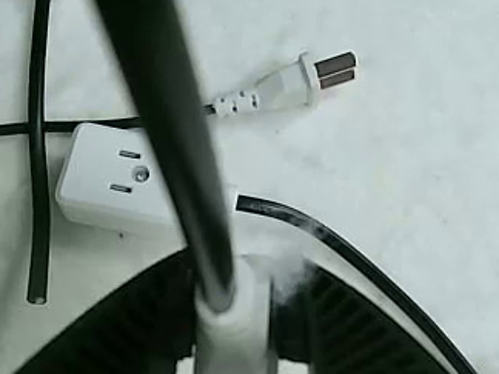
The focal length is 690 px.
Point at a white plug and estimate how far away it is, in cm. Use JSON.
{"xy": [234, 347], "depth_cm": 11.7}
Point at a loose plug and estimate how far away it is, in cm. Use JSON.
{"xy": [301, 82], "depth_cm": 24.1}
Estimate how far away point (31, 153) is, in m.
0.232
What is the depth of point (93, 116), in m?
0.245
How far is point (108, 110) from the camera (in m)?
0.246
